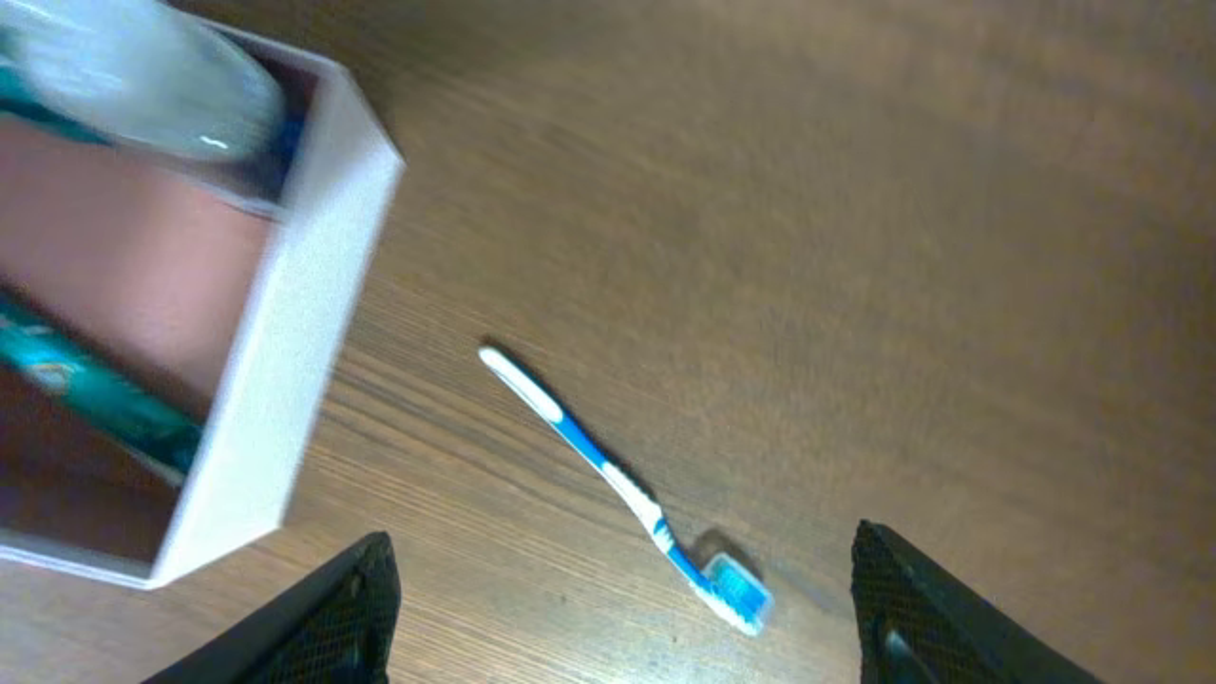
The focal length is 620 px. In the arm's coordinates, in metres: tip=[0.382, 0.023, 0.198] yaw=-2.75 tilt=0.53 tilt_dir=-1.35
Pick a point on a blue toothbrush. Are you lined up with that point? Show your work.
Blue toothbrush: at (728, 588)
Where the gripper would land: (561, 448)
Gap right in the image ≈ 0.083 m
Gap up in the image ≈ -0.069 m
Image right, in the arm's axes = (cos(yaw), sin(yaw)) = (cos(-2.75), sin(-2.75)) = (-0.924, -0.382)
Image up, in the arm's axes = (-sin(yaw), cos(yaw)) = (0.382, -0.924)
Move = gap right × image right + gap up × image up = 0.083 × (-0.924, -0.382) + (-0.069) × (0.382, -0.924) = (-0.103, 0.032) m
Target = tip + move = (0.382, 0.023) + (-0.103, 0.032) = (0.279, 0.055) m
Length of the move = √((-0.103)² + 0.032²) = 0.108 m
Lined up (within 0.02 m)? 0.108 ≥ 0.02, so no
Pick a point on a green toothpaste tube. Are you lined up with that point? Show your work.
Green toothpaste tube: at (120, 409)
Where the gripper would land: (561, 448)
Gap right in the image ≈ -0.200 m
Gap up in the image ≈ 0.019 m
Image right, in the arm's axes = (cos(yaw), sin(yaw)) = (cos(-2.75), sin(-2.75)) = (-0.924, -0.382)
Image up, in the arm's axes = (-sin(yaw), cos(yaw)) = (0.382, -0.924)
Move = gap right × image right + gap up × image up = -0.200 × (-0.924, -0.382) + 0.019 × (0.382, -0.924) = (0.192, 0.059) m
Target = tip + move = (0.382, 0.023) + (0.192, 0.059) = (0.574, 0.082) m
Length of the move = √(0.192² + 0.059²) = 0.201 m
Lined up (within 0.02 m)? 0.201 ≥ 0.02, so no
